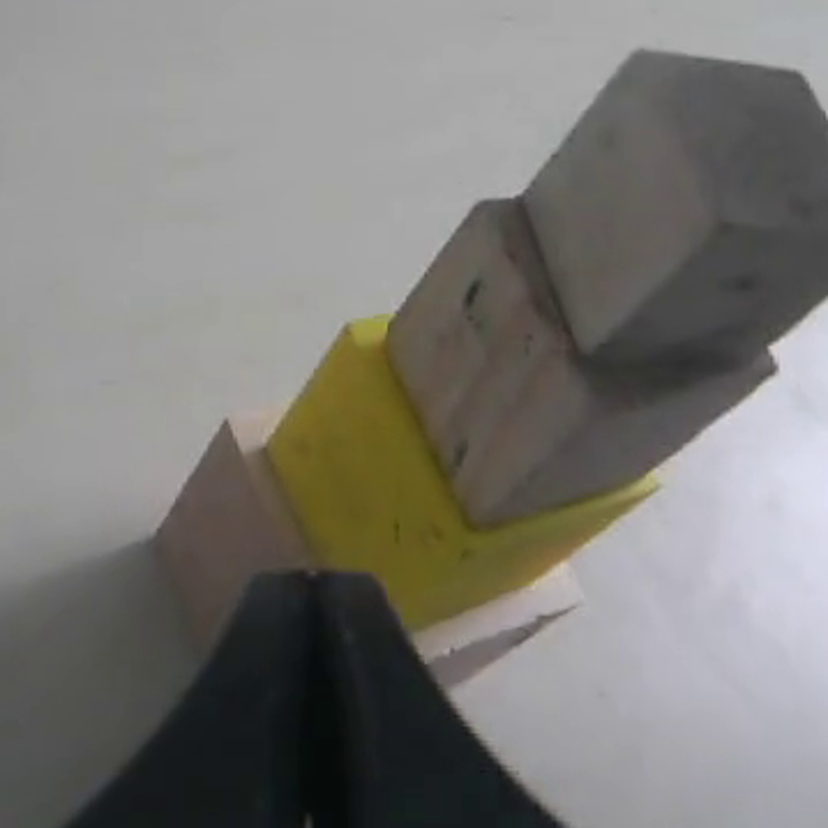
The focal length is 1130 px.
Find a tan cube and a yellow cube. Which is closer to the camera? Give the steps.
Tan cube: pixel (699, 208), depth ≈ 18.1 cm
Yellow cube: pixel (356, 469), depth ≈ 26.6 cm
Comparison: 18.1 < 26.6
Answer: tan cube
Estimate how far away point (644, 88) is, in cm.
19.3
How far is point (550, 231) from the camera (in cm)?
21.5
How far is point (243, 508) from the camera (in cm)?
30.7
